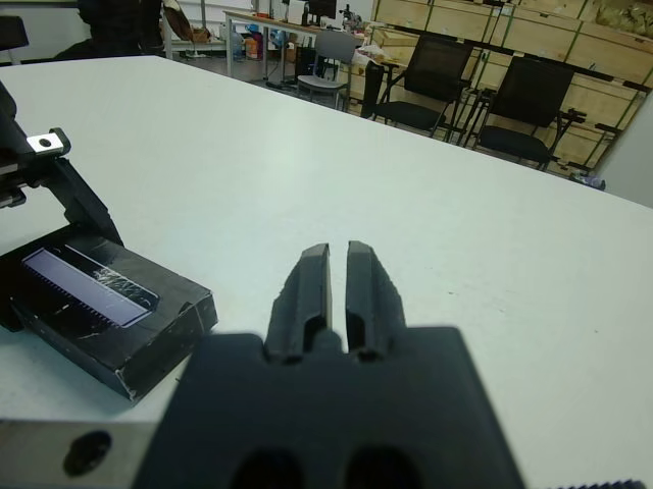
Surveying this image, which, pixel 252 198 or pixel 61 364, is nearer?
pixel 61 364

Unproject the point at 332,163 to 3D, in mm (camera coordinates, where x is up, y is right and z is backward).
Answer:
(127, -6, -391)

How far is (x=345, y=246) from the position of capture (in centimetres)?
25.8

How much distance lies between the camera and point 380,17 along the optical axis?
2.625 meters

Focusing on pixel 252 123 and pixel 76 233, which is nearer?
pixel 76 233

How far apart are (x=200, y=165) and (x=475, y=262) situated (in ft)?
0.984

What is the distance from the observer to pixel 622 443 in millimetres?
159

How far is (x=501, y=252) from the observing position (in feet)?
0.950

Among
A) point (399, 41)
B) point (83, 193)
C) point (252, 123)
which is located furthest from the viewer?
point (399, 41)

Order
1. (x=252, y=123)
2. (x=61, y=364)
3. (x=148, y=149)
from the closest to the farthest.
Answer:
(x=61, y=364), (x=148, y=149), (x=252, y=123)

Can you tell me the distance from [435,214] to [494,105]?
242.9 cm

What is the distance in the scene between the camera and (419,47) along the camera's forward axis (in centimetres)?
229.5

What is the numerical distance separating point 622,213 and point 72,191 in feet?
1.998

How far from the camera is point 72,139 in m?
0.335

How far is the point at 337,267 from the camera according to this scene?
23.4cm

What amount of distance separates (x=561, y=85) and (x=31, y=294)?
2769 millimetres

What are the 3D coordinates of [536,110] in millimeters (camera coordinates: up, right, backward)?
(1067, 1405, -2116)

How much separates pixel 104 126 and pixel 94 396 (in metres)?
0.376

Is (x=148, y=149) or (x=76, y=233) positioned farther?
(x=148, y=149)

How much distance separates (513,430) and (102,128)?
1.641ft

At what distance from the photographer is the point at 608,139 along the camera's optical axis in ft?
6.932

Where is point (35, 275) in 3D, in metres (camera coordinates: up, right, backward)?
(-0.007, -0.159, -0.156)

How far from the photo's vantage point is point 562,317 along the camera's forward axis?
0.232 metres
